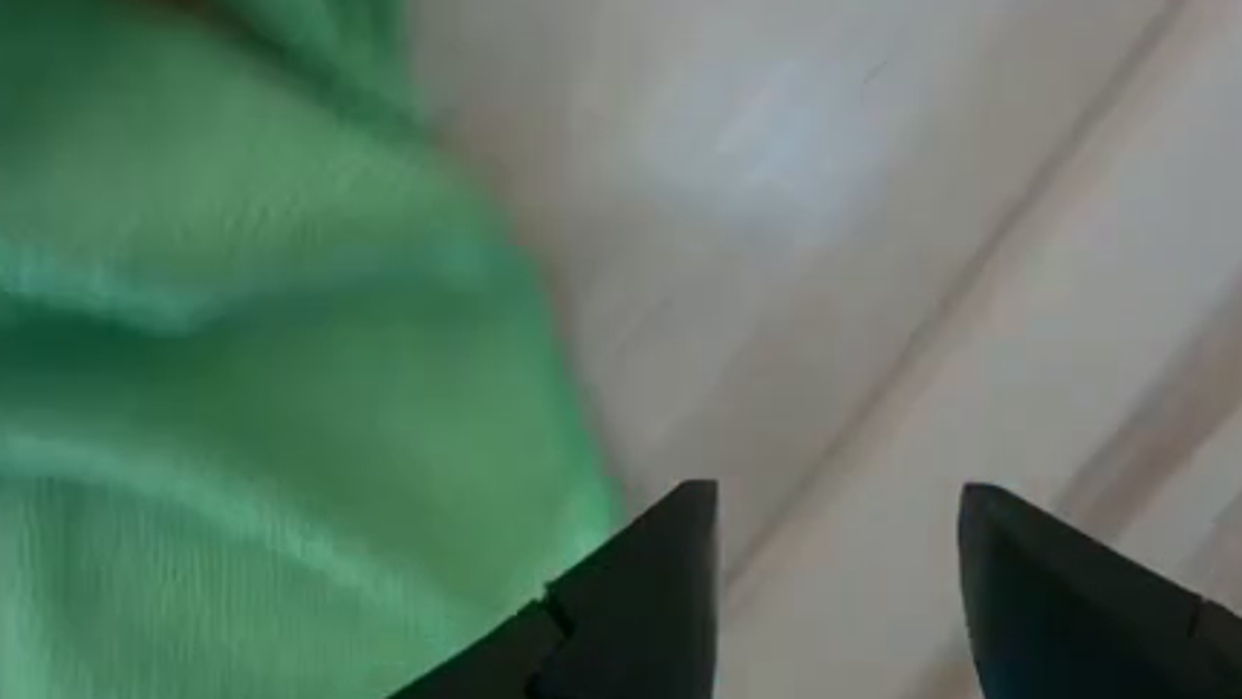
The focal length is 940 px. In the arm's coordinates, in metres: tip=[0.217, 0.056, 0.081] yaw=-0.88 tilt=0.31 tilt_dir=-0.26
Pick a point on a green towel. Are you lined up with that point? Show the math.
Green towel: at (212, 466)
Where the gripper would land: (702, 384)
Offset right in the picture: about -0.085 m
Offset up in the picture: about -0.006 m
Picture right, in the arm's axes = (cos(yaw), sin(yaw)) = (cos(-0.88), sin(-0.88)) = (0.637, -0.771)
Picture up, in the arm's axes = (-sin(yaw), cos(yaw)) = (0.771, 0.637)
Move = offset right * picture right + offset up * picture up = -0.085 * (0.637, -0.771) + (-0.006) * (0.771, 0.637) = (-0.059, 0.062) m
New position = tip + move = (0.217, 0.056) + (-0.059, 0.062) = (0.158, 0.118) m
Distance to move = sqrt((-0.059)^2 + 0.062^2) = 0.086 m
Lined up (within 0.02 m)? 0.086 >= 0.02, so no
